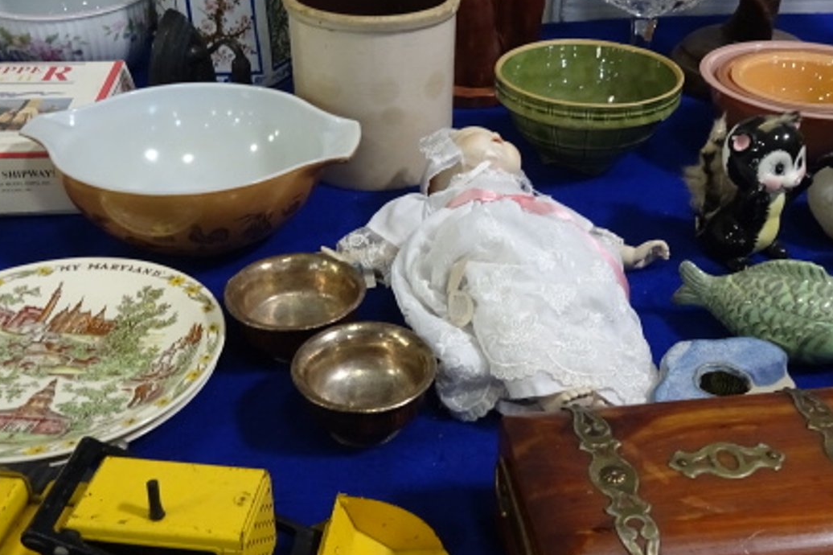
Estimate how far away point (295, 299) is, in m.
0.669
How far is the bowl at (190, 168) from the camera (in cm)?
82.9
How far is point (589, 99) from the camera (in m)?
0.930
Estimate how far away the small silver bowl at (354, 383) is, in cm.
61.0
